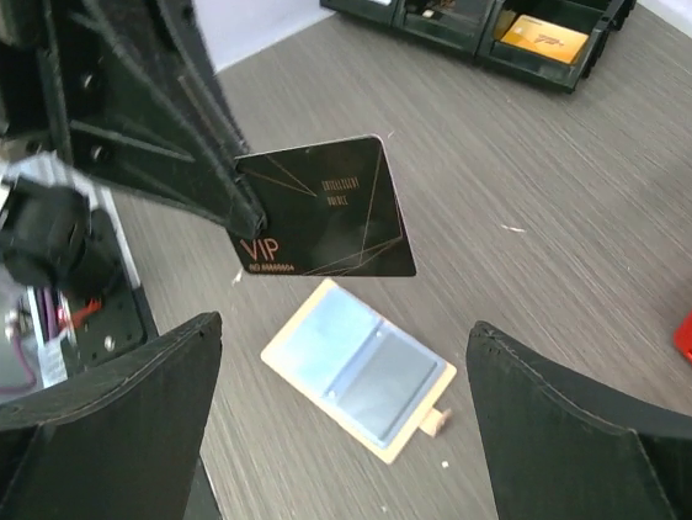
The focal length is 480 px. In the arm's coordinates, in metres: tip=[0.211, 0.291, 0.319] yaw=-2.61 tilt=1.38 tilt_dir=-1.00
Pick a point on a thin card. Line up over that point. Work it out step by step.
Thin card: pixel (328, 197)
Spot straight below the gripper: (403, 459)
Error right in the image ≈ -0.006 m
Error up in the image ≈ 0.047 m
Image right, in the arm's axes = (cos(yaw), sin(yaw)) = (cos(-2.61), sin(-2.61)) = (-0.862, -0.507)
Image up, in the arm's axes = (-sin(yaw), cos(yaw)) = (0.507, -0.862)
Move = error right × image right + error up × image up = -0.006 × (-0.862, -0.507) + 0.047 × (0.507, -0.862) = (0.029, -0.037) m
Target = tip + move = (0.211, 0.291) + (0.029, -0.037) = (0.240, 0.254) m
Length of the move = √(0.029² + (-0.037)²) = 0.047 m
Lined up before the move (within 0.02 m)? 0.047 ≥ 0.02, so no
